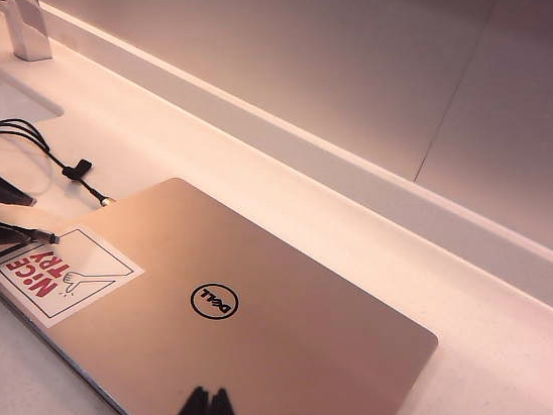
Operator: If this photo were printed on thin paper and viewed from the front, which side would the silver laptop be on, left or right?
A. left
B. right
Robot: A.
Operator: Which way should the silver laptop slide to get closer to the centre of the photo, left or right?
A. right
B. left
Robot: A.
